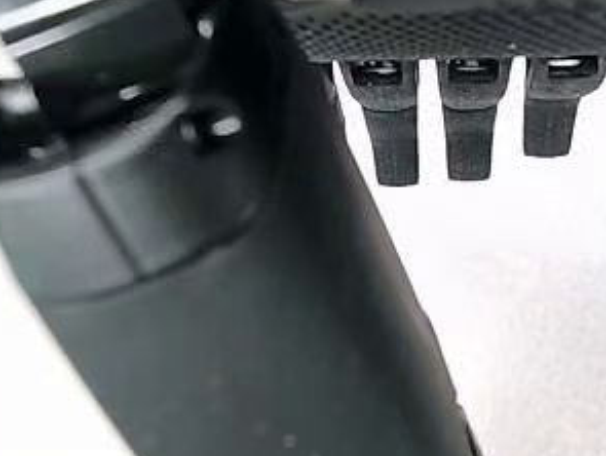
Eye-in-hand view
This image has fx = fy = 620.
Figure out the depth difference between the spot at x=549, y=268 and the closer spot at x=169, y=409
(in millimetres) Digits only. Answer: 478
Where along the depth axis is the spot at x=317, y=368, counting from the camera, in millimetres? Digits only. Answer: 71
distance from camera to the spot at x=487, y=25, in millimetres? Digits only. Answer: 77
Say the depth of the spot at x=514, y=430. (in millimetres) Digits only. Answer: 568
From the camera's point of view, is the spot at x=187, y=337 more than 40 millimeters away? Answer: Yes.
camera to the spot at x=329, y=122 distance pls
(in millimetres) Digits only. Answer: 70
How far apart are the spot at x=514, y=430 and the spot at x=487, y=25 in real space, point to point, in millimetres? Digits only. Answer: 567
